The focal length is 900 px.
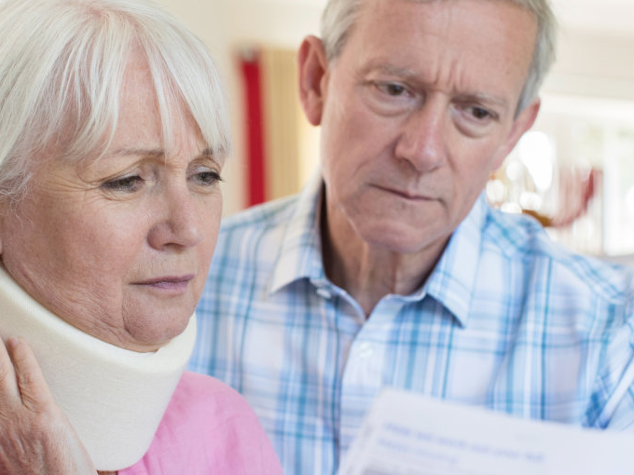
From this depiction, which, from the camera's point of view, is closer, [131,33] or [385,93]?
[131,33]

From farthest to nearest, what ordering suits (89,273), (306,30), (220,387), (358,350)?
(306,30)
(358,350)
(220,387)
(89,273)

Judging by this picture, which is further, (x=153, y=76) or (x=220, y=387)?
(x=220, y=387)

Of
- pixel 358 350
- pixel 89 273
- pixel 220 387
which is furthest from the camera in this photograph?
pixel 358 350

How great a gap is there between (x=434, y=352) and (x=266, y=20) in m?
5.17

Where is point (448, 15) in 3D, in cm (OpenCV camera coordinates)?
(18, -31, 127)

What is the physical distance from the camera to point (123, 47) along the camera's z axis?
2.82ft

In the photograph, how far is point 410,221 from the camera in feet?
4.27

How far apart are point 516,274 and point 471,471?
0.67 metres

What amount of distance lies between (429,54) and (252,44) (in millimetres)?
4987

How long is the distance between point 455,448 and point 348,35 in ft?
2.45

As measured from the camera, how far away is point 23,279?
863 millimetres

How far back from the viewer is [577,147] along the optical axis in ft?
25.9

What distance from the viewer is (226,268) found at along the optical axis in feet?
5.01

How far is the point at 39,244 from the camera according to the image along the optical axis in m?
0.85

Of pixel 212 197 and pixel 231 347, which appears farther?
pixel 231 347

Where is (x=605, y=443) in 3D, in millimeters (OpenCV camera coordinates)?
(262, 188, 843)

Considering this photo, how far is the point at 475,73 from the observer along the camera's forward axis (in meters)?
1.27

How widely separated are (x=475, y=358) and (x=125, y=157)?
0.74m

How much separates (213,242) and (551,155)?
7.06 m

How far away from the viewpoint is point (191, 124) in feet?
2.93

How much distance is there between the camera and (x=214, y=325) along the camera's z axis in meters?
1.48

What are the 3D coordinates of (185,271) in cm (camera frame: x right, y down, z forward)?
(-13, 3, 90)
